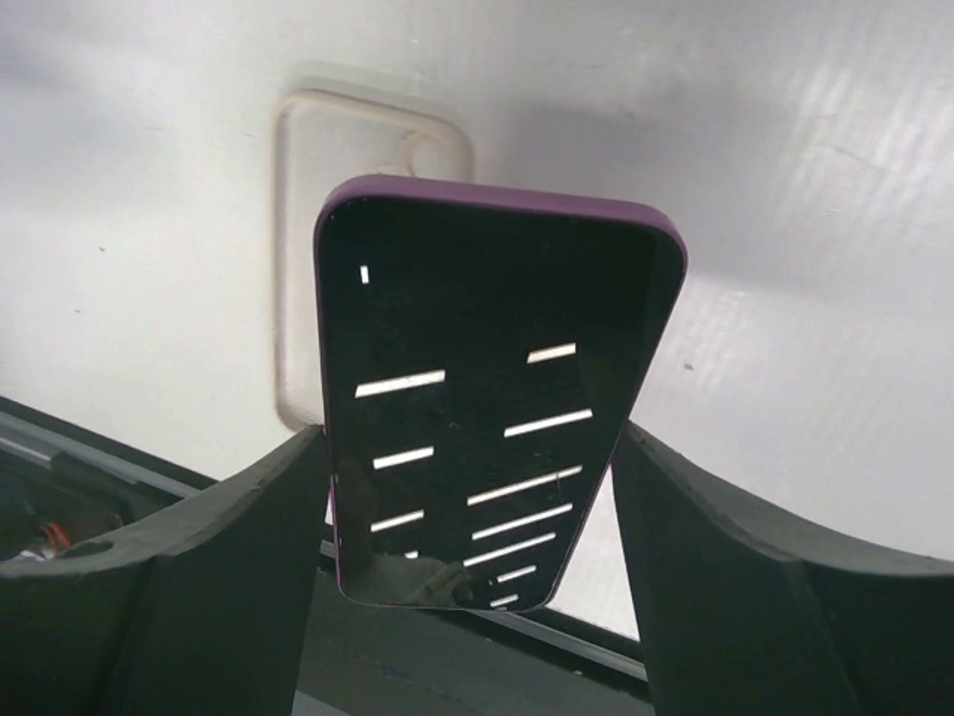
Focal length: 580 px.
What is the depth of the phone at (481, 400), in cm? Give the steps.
Physical size ~ 7.1 cm
Edge pixels: (322, 384), (627, 415)
Apparent size = sqrt((627 - 322)**2 + (415 - 384)**2) = 307 px
Depth = focal length * physical size / apparent size = 580 * 7.1 / 307 = 13.4 cm
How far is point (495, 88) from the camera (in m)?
0.187
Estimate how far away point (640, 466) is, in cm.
12.3
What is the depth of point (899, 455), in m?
0.196
